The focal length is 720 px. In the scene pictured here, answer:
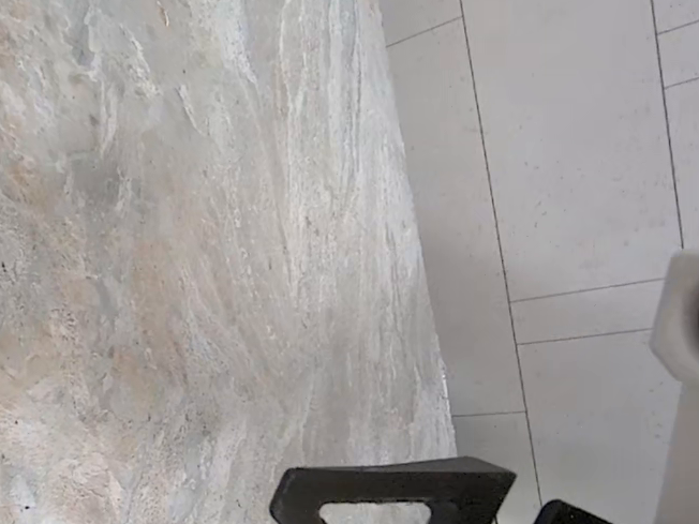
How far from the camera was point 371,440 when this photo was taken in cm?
53.6

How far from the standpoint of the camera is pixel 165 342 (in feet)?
1.06

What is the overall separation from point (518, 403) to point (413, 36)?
325 mm

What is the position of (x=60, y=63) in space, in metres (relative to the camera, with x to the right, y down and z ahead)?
(-0.114, -0.078, 0.284)

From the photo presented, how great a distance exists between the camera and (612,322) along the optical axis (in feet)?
2.39

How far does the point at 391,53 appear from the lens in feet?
2.42

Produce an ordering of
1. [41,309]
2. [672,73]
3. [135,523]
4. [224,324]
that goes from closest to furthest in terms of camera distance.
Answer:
1. [41,309]
2. [135,523]
3. [224,324]
4. [672,73]

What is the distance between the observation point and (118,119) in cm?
31.6

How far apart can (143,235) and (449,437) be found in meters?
0.45

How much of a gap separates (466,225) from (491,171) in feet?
0.15

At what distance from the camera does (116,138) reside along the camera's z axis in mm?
311

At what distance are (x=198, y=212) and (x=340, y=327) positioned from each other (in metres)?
0.17

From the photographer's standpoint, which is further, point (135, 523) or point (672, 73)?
point (672, 73)

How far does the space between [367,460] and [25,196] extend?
33.5cm

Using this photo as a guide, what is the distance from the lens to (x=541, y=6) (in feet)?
2.31

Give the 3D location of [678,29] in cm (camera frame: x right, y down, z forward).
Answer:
(21.8, -15.3, 68.7)

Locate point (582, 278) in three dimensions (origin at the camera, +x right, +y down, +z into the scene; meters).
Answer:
(0.178, 0.019, 0.729)

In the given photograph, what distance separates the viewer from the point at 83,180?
28.5cm

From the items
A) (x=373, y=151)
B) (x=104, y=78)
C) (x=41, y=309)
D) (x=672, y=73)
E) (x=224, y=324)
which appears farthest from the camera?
(x=672, y=73)

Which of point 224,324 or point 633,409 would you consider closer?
point 224,324

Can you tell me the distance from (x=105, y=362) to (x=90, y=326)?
0.053 feet

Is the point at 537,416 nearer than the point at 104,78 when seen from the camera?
No

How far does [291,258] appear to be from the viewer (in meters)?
0.46
